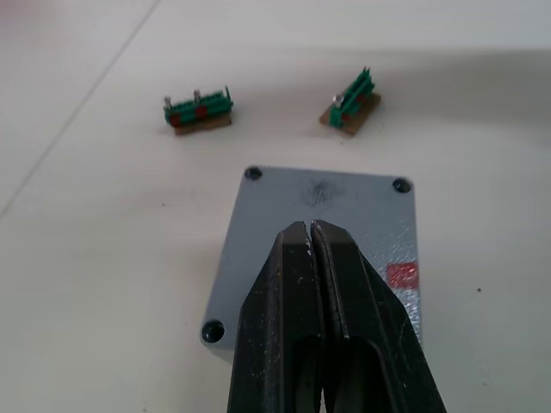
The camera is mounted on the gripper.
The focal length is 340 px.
How far away from the viewer does the point at <253, 169> sit?

14.6 centimetres

So how far away from us is the point at <52, 130> in this picture?

27.1 centimetres

Depth check: which is nearer the camera, the point at <223, 335> or the point at <66, 117>?

the point at <223, 335>

Give me the range from the camera to the point at <52, 178>.

24.1 centimetres

Checking: how far is the point at <56, 206> from my camera right now?

22.6 centimetres

